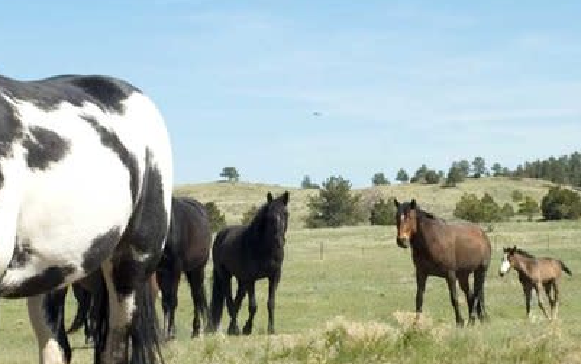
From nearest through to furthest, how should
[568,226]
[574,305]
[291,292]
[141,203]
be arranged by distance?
[141,203] → [574,305] → [291,292] → [568,226]

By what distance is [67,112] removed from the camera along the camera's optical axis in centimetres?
708

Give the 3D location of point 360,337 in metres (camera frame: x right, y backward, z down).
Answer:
(0.83, -13.03, 1.86)

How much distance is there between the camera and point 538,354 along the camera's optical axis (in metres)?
11.9

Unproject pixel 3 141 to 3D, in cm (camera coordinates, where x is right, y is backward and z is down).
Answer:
(-168, -628, -24)

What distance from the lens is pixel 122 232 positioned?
24.7 ft

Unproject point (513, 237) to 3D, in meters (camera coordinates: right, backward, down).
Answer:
(12.33, -60.73, 3.07)

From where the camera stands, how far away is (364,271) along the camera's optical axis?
151 ft

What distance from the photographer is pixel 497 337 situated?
13.7 metres

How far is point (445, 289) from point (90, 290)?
99.7 ft

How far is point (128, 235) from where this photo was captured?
7810 mm

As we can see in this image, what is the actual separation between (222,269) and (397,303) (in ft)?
36.1

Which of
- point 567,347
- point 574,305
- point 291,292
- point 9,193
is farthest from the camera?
point 291,292

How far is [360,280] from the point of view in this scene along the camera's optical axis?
4243 centimetres

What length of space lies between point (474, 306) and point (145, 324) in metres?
17.0

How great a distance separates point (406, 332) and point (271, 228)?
9.41 metres

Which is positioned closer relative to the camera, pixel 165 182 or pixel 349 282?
pixel 165 182

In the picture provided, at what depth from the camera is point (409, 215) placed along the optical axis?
23.0 metres

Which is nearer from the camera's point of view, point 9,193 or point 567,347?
point 9,193

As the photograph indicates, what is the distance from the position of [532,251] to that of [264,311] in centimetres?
2249

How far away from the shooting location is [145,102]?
8.32 meters

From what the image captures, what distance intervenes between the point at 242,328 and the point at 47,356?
55.2 ft

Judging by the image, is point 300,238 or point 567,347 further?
point 300,238
